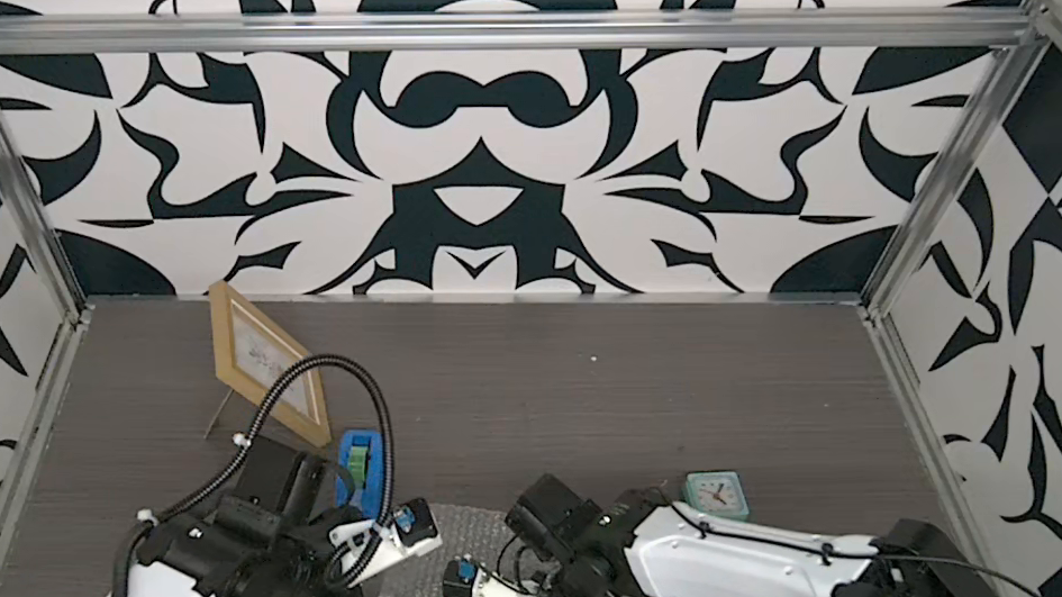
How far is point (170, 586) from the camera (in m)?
0.55
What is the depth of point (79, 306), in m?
1.25
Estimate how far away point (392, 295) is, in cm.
126.3
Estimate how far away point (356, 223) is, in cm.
116.8
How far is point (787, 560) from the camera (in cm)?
55.3
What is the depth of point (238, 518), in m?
0.64
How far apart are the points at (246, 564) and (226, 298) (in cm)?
48.6
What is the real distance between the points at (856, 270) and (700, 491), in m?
0.48
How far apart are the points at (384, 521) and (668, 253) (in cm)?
72.3
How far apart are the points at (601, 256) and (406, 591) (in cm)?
56.8
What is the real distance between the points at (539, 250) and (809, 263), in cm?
39.1
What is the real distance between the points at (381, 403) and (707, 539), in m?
0.27
